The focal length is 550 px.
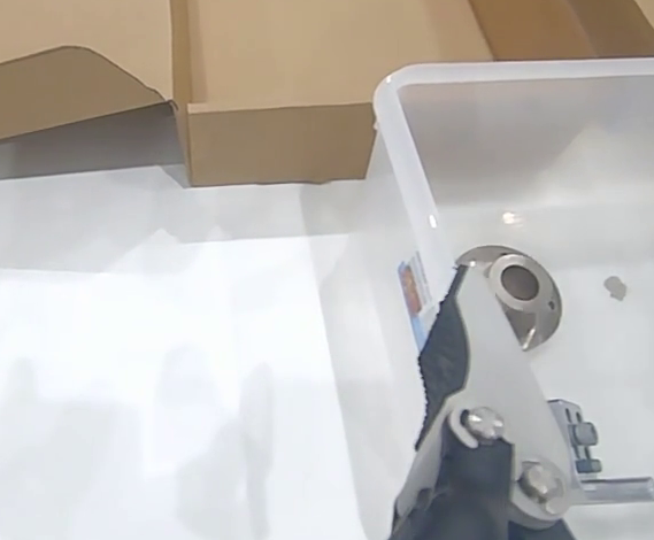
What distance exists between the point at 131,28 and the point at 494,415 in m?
0.257

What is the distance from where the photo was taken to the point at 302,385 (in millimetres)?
270

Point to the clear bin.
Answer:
(624, 71)

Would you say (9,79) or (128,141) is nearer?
(9,79)

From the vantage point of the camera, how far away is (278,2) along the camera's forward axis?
37.1 centimetres

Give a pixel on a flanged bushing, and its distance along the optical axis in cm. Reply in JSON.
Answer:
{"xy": [522, 291], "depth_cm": 30.4}

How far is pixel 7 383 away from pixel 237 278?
0.125m

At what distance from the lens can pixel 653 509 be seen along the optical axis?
0.286m

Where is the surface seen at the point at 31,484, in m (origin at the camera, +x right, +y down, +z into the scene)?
(-0.126, 0.096, 0.220)

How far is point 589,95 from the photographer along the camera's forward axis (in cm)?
26.8

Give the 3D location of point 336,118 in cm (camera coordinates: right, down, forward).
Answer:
(0.5, -7.3, 27.7)

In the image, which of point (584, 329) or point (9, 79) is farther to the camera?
point (584, 329)

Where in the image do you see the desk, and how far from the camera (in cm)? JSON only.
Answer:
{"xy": [120, 232], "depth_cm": 27.9}

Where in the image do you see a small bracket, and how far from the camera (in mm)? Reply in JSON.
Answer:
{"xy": [585, 434], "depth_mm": 282}

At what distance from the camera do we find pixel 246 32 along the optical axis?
1.157ft

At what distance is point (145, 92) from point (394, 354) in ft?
0.563

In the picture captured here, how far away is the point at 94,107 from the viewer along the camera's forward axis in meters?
0.238

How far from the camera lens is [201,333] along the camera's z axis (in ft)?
0.876

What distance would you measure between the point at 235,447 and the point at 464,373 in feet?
0.552

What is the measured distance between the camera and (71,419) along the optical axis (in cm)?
23.5
